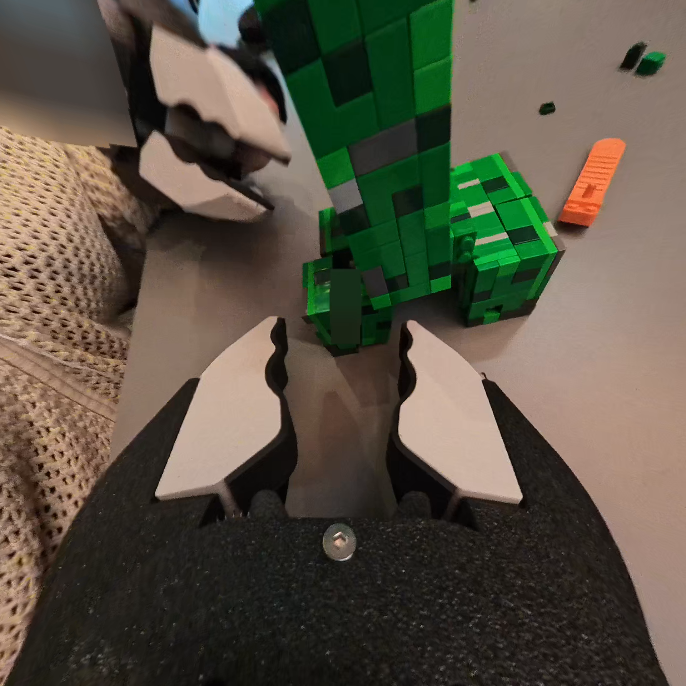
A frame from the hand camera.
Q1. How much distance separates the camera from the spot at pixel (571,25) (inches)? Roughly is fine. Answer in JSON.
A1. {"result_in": 10}

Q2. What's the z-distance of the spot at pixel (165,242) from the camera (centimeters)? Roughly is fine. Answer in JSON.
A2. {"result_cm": 28}

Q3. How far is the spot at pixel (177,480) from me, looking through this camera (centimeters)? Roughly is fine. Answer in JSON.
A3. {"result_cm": 6}

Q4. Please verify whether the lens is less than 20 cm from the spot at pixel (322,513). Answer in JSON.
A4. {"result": true}

